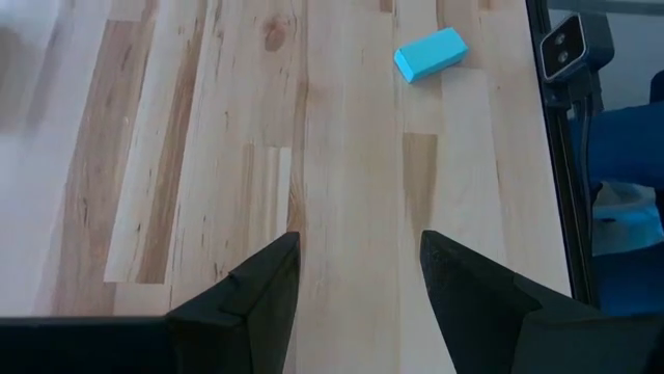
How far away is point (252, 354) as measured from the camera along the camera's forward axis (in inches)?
2.39

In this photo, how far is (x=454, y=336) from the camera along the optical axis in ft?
0.274

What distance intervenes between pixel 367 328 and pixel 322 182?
119 mm

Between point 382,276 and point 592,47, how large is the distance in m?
0.247

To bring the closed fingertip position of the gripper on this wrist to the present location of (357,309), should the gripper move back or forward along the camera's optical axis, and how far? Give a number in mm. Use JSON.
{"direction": "forward", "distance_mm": 145}

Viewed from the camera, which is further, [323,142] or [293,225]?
[323,142]

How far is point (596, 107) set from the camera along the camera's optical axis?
0.898 ft

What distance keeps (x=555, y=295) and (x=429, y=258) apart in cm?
3.7

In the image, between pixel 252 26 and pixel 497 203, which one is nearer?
pixel 497 203

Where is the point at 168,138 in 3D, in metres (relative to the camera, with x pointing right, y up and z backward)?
(-0.139, 0.043, -0.280)

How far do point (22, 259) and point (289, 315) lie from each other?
272 mm

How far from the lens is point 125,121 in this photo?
281mm

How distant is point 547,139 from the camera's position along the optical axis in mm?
302

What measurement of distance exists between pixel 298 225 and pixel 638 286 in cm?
66.0

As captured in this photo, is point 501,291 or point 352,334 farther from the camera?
point 352,334

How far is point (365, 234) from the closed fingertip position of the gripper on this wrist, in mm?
161

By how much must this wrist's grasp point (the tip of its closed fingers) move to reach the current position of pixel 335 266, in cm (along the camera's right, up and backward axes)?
(-0.9, -4.0, -15.2)

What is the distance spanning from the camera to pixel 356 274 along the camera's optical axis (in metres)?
0.261

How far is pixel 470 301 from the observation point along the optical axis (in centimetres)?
7.5

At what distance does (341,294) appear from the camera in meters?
0.256

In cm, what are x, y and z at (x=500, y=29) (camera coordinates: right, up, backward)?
(16.6, 16.0, -33.2)

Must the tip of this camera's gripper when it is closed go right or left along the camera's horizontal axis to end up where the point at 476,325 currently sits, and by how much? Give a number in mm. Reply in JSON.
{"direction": "right", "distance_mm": 21}

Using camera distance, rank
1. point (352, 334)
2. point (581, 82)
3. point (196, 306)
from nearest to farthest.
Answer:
1. point (196, 306)
2. point (352, 334)
3. point (581, 82)

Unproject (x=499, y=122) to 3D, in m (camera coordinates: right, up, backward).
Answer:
(0.150, 0.062, -0.304)

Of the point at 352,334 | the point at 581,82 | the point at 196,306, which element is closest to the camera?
the point at 196,306

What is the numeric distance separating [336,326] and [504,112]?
0.239 m

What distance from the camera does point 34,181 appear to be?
0.864 feet
